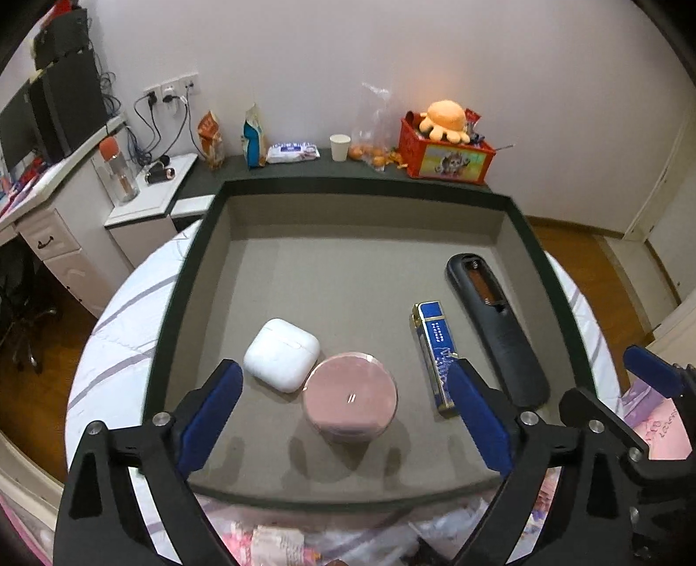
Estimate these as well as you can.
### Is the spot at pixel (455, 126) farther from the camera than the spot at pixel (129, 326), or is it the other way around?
The spot at pixel (455, 126).

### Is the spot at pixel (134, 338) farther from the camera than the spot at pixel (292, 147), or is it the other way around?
The spot at pixel (292, 147).

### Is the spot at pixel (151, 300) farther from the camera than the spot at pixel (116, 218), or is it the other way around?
The spot at pixel (116, 218).

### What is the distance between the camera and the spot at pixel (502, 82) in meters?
That's 0.752m.

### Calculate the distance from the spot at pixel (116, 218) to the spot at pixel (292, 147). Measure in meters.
Looks like 0.714m.

